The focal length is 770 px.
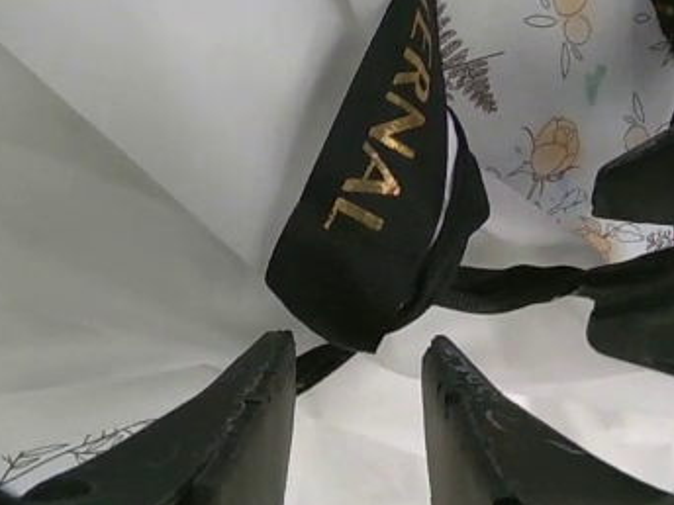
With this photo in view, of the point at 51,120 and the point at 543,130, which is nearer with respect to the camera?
the point at 51,120

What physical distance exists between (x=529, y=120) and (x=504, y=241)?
4.6 cm

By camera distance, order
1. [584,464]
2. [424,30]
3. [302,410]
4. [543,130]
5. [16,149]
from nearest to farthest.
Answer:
[584,464]
[424,30]
[16,149]
[302,410]
[543,130]

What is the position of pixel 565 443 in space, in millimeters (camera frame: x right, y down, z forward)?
(28, 23, 91)

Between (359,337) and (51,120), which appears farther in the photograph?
(51,120)

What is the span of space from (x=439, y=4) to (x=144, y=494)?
0.164m

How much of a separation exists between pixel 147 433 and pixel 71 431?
0.103 meters

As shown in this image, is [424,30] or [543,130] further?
[543,130]

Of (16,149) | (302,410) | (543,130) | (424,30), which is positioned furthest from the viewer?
(543,130)

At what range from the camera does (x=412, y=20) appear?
136mm

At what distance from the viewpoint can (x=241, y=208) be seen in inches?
6.96

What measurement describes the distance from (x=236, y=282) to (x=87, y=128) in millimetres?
50

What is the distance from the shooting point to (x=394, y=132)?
133 mm

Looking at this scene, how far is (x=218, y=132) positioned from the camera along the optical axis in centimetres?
17.1

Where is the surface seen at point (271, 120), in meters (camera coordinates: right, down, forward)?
(-0.015, -0.030, 0.172)

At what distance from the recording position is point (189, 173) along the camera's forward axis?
0.175m

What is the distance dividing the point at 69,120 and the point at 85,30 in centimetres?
2.1

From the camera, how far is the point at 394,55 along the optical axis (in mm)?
133

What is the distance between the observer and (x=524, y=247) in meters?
0.199

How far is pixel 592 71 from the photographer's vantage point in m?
0.227

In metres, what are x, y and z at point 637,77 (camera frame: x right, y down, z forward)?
(0.094, -0.055, 0.234)

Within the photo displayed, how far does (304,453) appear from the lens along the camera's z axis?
0.675 ft
